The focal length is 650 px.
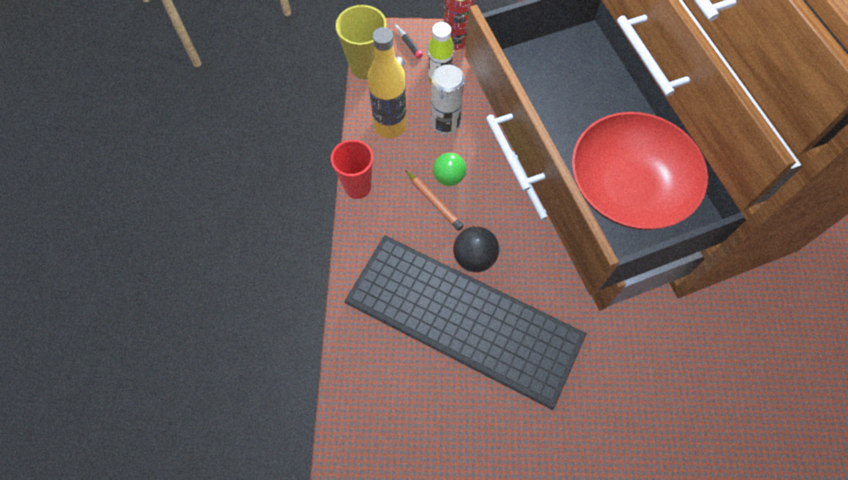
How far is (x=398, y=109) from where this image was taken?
108.3 centimetres

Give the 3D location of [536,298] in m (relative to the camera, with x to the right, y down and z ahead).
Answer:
(0.180, 0.093, 1.031)

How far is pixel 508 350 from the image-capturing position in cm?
97.9

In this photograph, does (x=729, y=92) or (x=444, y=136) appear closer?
(x=729, y=92)

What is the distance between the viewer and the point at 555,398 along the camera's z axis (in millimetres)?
953

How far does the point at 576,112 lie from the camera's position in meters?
0.998

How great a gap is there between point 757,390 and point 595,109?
49.1 centimetres

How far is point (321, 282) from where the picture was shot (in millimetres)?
1954

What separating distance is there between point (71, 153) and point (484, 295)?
173.0 cm

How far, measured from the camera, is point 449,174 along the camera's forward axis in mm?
1068

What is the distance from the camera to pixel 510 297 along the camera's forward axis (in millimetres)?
1017

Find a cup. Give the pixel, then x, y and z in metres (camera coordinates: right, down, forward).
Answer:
(353, 163), at (-0.119, -0.129, 1.086)

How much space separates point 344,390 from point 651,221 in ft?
1.675

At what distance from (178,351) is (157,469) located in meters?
0.323

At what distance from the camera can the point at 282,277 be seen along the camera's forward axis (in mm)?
1960

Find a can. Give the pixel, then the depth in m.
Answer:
(446, 99), 1.056 m

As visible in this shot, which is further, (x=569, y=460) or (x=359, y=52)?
(x=359, y=52)

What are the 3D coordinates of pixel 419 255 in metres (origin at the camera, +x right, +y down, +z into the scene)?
(-0.007, 0.025, 1.046)

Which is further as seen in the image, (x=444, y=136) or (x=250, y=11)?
(x=250, y=11)
